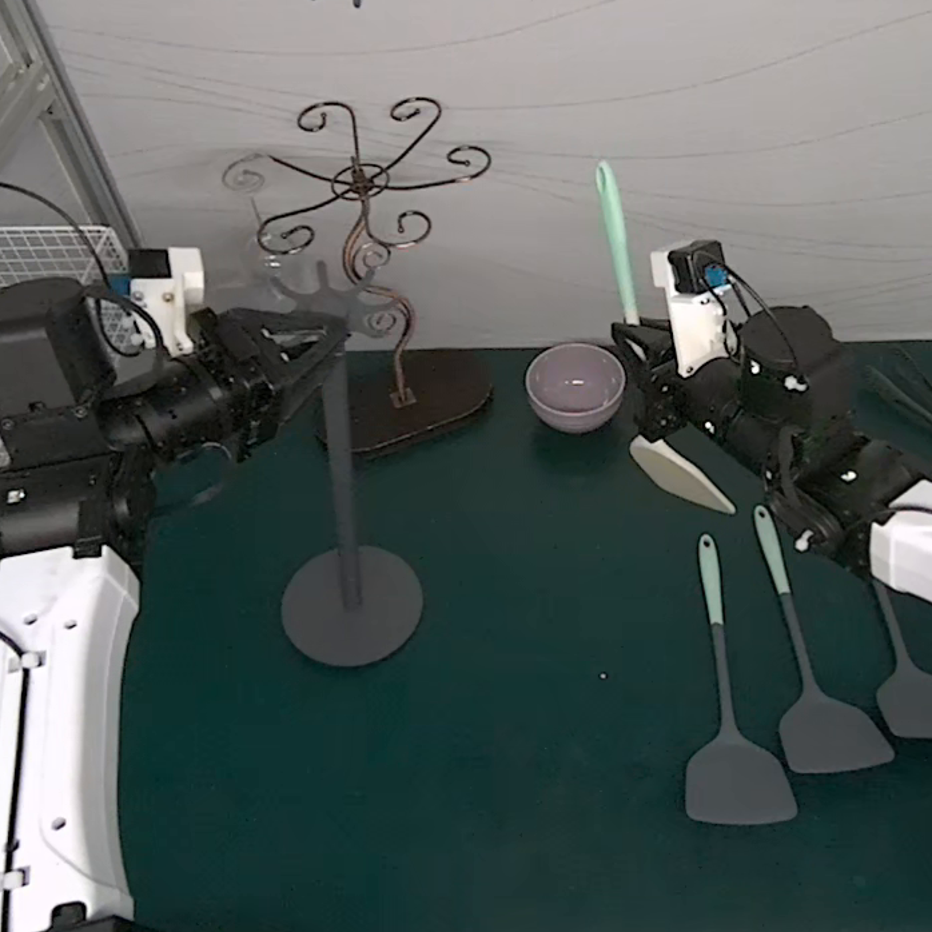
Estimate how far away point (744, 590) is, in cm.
101.4
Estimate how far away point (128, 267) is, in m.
0.639
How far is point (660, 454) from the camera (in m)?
0.817
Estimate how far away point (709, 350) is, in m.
0.712
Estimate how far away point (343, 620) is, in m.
0.985
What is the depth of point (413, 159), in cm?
96.0
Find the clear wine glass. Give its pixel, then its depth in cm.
(246, 174), 93.7 cm
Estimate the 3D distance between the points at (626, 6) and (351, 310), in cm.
43.8
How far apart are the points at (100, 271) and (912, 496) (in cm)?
52.4
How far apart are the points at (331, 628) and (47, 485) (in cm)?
50.5
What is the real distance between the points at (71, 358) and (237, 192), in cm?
44.1
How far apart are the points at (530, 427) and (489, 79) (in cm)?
39.0
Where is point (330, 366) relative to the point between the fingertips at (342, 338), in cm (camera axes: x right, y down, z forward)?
-0.9, 2.0, 0.1
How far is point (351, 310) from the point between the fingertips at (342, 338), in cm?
2.3
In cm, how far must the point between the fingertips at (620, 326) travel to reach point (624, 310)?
2.4
